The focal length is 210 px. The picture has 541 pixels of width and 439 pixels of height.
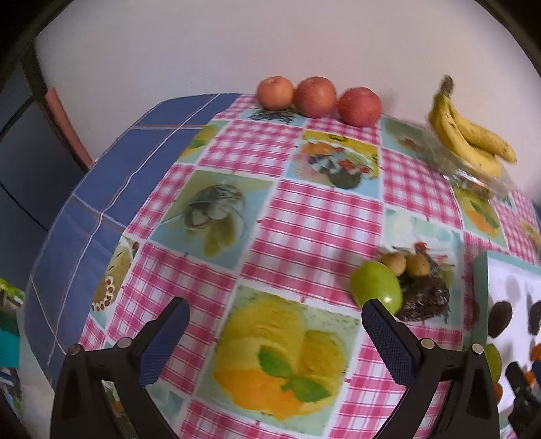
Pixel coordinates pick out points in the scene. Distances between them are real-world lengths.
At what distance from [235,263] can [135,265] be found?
0.407 feet

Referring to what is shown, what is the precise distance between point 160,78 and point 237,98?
0.285 m

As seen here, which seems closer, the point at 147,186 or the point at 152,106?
the point at 147,186

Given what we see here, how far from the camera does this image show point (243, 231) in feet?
0.698

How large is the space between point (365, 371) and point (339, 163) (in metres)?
0.237

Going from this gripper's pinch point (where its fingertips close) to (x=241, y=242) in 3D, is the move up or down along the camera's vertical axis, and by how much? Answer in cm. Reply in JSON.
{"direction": "up", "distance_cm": 3.0}

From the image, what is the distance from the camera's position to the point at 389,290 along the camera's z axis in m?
0.140

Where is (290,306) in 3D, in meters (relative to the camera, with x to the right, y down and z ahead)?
(0.014, 0.060, 0.173)

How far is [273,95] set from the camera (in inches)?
11.90

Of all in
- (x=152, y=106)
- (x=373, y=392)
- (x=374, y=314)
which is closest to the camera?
(x=374, y=314)

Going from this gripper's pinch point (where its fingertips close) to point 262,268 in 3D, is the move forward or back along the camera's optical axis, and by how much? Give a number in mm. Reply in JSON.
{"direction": "forward", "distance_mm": 62}

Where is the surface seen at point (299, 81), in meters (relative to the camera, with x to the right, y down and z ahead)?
(0.053, -0.326, 0.340)

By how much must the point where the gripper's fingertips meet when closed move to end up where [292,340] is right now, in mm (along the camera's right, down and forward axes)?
(16, 52, 28)

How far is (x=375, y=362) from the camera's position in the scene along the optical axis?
142 mm

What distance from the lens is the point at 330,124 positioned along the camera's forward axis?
308 mm

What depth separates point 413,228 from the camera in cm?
19.7

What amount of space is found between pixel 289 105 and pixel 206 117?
165mm

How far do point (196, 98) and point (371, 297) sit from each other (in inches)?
21.82

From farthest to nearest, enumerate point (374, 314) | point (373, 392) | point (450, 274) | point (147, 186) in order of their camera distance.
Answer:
point (147, 186) → point (450, 274) → point (373, 392) → point (374, 314)

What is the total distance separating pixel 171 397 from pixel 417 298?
0.785 feet

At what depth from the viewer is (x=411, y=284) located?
0.157 m

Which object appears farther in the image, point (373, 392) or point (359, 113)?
point (359, 113)

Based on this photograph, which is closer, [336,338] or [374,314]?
[374,314]

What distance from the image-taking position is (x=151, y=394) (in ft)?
0.430

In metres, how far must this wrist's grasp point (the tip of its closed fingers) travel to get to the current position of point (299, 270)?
0.063

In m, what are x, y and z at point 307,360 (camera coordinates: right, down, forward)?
(0.028, 0.102, 0.149)

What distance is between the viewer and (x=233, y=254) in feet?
0.658
